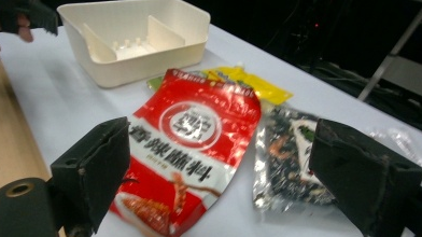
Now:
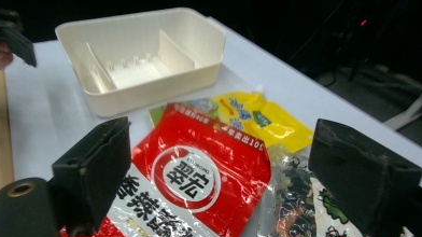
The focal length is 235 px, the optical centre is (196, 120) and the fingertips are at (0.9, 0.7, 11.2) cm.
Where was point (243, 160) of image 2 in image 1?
[238, 108]
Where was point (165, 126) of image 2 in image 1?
[167, 87]
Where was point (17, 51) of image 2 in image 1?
[40, 21]
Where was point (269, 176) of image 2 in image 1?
[259, 117]
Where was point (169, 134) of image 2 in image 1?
[171, 93]
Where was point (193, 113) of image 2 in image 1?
[190, 76]
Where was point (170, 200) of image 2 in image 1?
[180, 143]
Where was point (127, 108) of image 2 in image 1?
[128, 80]
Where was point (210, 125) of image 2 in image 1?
[207, 84]
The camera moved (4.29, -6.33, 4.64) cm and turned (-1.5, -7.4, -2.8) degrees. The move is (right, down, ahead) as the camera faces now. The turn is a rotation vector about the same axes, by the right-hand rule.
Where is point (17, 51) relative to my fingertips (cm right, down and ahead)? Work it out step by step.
Same point in image 1: (40, 21)
Lens distortion: small
Without the rotation = (40, 21) rotated by (1.5, 7.4, 2.8) degrees = (84, 15)
Parallax in x = 84 - 17 = 67 px
Pixels from centre = 84 - 196 = -112 px
Depth = (focal length * move right - pixels from centre * move ahead) / parallax = (235 * 4.29 - (-112) * 4.64) / 67 = (1008.15 - (-519.68)) / 67 = 1527.83 / 67 = 22.8 cm
Right of the camera ~ -17.5 cm
Down from the camera ~ -6.8 cm
Offset = (right, down, depth) - fingertips = (-17.5, -6.8, 22.8) - (0.9, 0.7, 11.2) = (-18.4, -7.5, 11.6) cm
Would the fingertips close on that exact spot? no
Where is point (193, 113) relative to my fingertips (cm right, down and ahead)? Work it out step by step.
Same point in image 1: (190, 76)
Lens distortion: small
Without the rotation = (190, 76) rotated by (1.5, 7.4, 2.8) degrees = (223, 70)
Parallax in y = 70 - 113 = -43 px
Pixels from centre = 70 - 120 = -50 px
Depth = (focal length * move down - pixels from centre * move ahead) / parallax = (235 * (-6.33) - (-50) * 4.64) / (-43) = (-1487.55 - (-232)) / (-43) = -1255.55 / (-43) = 29.2 cm
Right of the camera = (x - centre x) * depth / focal length = (193 - 196) * 29.2 / 235 = -0.4 cm
Down from the camera = (y - centre y) * depth / focal length = (113 - 120) * 29.2 / 235 = -0.9 cm
Offset = (right, down, depth) - fingertips = (-0.4, -0.9, 29.2) - (0.9, 0.7, 11.2) = (-1.3, -1.6, 18.0) cm
Would the fingertips close on that exact spot? no
